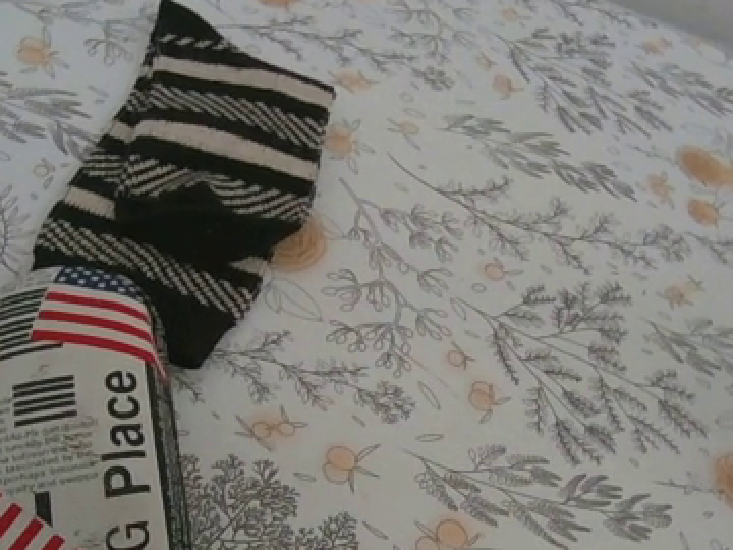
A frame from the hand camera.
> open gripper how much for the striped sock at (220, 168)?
76 millimetres
